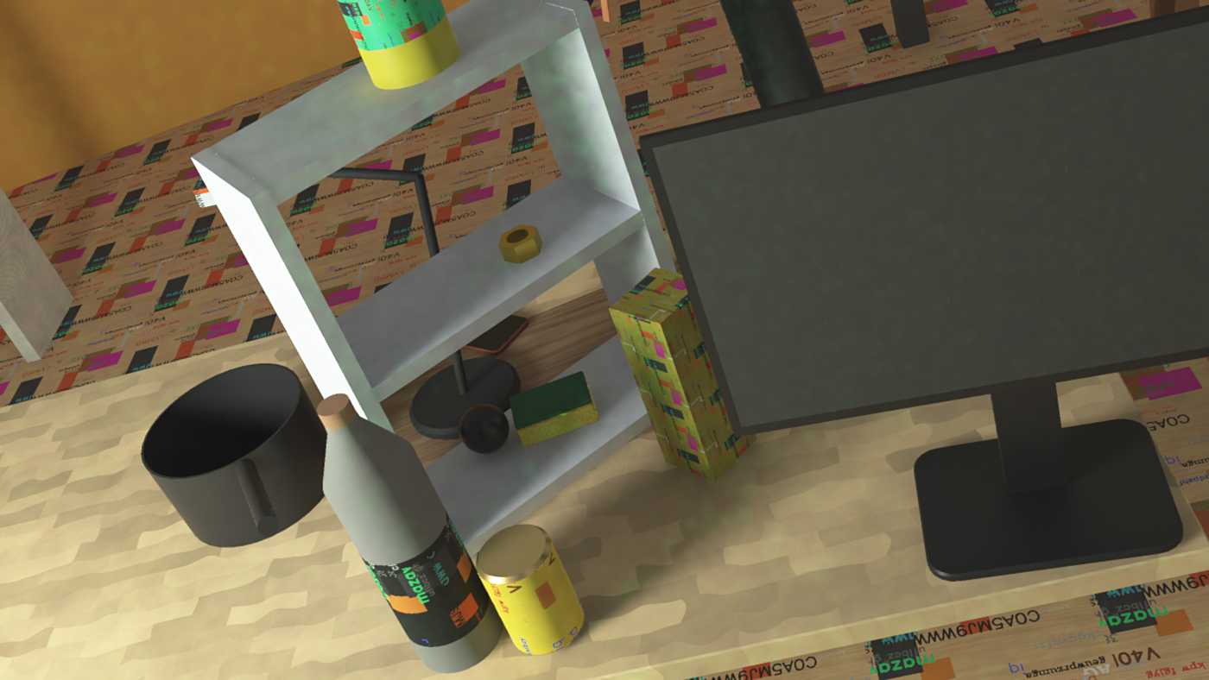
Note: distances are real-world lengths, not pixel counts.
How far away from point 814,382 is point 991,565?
22.8cm

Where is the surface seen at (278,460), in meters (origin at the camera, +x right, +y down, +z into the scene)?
(-0.368, 0.136, 1.501)

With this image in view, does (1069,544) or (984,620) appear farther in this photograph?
(984,620)

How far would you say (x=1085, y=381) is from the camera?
1.338 metres

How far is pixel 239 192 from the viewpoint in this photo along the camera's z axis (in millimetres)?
1144

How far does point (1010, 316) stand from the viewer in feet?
3.619

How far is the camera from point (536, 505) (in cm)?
143.1

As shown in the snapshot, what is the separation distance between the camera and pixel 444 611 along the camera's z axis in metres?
1.237

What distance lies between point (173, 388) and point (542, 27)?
0.913m

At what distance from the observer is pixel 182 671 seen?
1.400 metres

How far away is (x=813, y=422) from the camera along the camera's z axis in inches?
46.94

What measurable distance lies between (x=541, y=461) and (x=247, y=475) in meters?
0.317

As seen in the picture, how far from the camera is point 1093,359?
1123 mm

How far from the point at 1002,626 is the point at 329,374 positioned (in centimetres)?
109.1

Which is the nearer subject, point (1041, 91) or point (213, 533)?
point (1041, 91)

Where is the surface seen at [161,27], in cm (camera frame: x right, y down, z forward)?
(-142.8, -101.0, 428.5)

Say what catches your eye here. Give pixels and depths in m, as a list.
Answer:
- sponge [553, 409]: 1.477 m
- can [530, 589]: 1.212 m

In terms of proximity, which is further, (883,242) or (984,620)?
(984,620)
